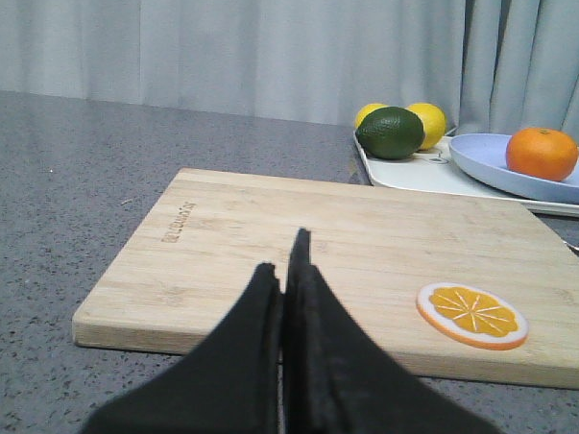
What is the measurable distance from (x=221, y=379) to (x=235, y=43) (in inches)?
28.31

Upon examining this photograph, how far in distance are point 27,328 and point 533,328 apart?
0.268 meters

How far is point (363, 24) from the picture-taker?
0.711 meters

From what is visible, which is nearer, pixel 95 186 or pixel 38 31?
pixel 95 186

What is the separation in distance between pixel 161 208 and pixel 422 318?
20.4cm

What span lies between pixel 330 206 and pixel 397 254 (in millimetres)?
86

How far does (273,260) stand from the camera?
30.2cm

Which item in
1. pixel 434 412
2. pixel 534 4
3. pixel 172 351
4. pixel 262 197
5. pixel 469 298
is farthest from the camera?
pixel 534 4

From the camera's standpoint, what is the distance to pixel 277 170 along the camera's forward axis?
52.3cm

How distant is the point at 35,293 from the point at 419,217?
28.4 cm

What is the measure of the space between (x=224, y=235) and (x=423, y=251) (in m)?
0.142

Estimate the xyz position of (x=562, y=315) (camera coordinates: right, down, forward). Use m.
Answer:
(0.159, 0.057, 0.280)

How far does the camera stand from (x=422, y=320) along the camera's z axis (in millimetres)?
260

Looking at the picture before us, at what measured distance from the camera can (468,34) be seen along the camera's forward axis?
0.726 metres

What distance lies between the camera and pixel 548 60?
0.745 metres

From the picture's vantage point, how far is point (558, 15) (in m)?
0.719

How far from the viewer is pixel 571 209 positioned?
46.9cm

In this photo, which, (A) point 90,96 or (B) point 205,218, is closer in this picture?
(B) point 205,218

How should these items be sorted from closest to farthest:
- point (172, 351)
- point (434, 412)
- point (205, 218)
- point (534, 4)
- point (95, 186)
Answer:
point (434, 412) < point (172, 351) < point (205, 218) < point (95, 186) < point (534, 4)

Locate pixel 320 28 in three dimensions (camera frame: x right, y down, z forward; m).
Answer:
(0.047, -0.291, 0.713)

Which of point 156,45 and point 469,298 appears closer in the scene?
point 469,298

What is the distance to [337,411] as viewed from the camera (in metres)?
0.064

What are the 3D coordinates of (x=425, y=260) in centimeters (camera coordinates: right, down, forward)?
(9.3, 3.0, 32.5)
